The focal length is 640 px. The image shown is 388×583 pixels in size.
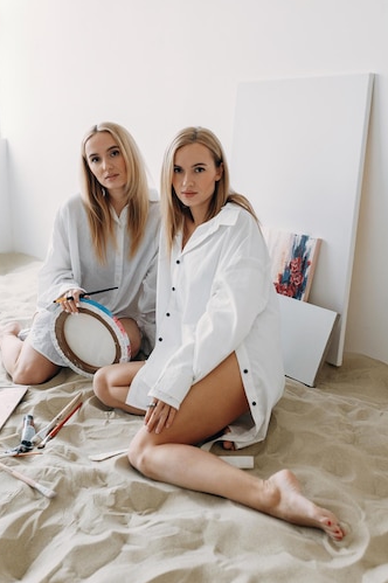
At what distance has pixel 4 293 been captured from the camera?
368cm

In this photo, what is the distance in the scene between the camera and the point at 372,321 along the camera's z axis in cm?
267

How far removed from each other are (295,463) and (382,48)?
1.55 metres

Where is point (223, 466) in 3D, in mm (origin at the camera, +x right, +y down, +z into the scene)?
(83, 486, 1804)

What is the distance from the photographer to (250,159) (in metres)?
2.87

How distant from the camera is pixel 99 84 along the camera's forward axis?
11.9 feet

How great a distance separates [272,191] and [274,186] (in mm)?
21

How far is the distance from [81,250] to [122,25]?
146 centimetres

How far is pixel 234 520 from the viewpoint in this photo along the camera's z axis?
5.42 feet

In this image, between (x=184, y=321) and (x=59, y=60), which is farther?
(x=59, y=60)

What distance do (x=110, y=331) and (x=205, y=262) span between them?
54 cm

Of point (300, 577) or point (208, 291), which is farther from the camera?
point (208, 291)

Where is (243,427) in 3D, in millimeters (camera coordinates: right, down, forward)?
(159, 434, 2080)

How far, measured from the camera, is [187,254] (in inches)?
86.1

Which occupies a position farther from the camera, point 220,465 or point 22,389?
point 22,389

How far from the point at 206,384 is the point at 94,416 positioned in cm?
55

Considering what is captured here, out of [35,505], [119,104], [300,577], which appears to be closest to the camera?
[300,577]

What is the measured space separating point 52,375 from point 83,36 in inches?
81.6

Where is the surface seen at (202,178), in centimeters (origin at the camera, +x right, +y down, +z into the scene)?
(3, -37, 210)

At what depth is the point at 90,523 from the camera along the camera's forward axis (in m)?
1.69

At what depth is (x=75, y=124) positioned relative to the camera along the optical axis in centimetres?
386

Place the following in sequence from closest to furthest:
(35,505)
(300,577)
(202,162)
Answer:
(300,577), (35,505), (202,162)

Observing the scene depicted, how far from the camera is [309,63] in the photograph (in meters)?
2.63
